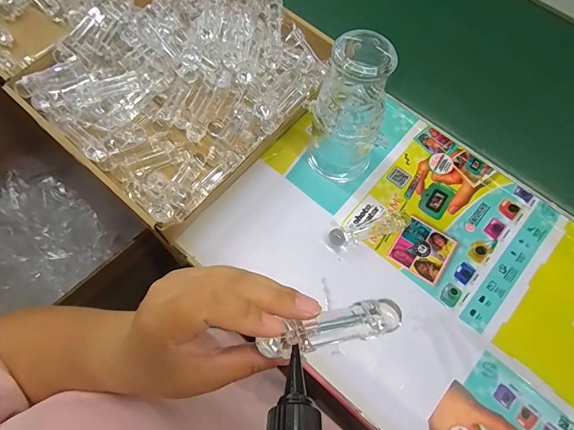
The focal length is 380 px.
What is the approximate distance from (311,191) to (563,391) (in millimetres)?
334

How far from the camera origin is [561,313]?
0.409 meters

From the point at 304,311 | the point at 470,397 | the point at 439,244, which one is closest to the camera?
the point at 304,311

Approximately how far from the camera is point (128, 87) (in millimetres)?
452

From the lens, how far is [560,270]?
0.424 metres

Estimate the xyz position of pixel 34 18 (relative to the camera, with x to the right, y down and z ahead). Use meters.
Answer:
(-0.372, -0.289, 0.553)

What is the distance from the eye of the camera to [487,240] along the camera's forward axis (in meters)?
0.436

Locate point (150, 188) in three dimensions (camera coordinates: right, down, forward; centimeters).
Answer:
(-15.9, -3.1, 43.8)

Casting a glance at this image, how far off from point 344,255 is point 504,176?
8.93 inches

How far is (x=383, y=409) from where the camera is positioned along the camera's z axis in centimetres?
38.1

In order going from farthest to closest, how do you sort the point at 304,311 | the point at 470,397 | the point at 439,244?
the point at 439,244
the point at 470,397
the point at 304,311

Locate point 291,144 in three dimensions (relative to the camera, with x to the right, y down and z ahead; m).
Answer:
(0.006, -0.091, 0.483)

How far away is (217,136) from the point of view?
46.2 cm

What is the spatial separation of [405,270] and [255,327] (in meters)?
0.280

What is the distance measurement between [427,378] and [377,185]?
220 millimetres

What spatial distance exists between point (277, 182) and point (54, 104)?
0.902ft

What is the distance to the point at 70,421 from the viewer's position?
0.244 metres

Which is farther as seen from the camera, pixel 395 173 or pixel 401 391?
pixel 395 173

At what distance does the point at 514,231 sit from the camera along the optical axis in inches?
17.27

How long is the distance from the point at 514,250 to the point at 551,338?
0.323ft

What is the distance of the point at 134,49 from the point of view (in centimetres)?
47.8

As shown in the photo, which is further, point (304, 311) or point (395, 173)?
point (395, 173)
